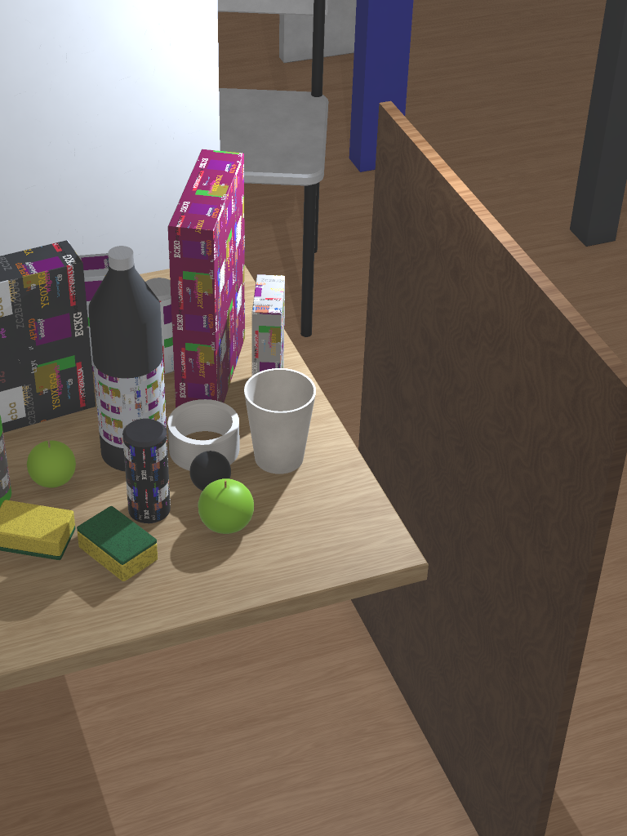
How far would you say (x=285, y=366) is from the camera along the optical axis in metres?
2.087

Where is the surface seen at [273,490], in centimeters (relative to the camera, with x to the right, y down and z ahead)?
(-5.2, 9.3, 188.3)

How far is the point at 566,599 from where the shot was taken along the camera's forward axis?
197.9 cm

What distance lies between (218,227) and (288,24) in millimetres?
3062

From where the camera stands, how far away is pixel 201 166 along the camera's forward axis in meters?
1.910

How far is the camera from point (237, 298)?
2032 millimetres

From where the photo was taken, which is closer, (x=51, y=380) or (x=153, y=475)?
(x=153, y=475)

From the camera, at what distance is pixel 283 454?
6.170 ft

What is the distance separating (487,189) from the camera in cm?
419.3

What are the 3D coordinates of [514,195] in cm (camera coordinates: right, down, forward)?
(57.6, -63.7, 417.2)

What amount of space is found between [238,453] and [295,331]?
1718mm

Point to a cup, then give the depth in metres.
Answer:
(279,429), 1.845 metres

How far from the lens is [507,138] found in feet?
14.542

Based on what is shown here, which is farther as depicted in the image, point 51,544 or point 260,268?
point 260,268

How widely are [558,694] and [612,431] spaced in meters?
0.488

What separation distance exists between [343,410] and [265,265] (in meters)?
0.632

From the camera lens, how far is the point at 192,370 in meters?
1.934

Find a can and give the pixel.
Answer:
[147,470]

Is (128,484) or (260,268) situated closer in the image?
(128,484)
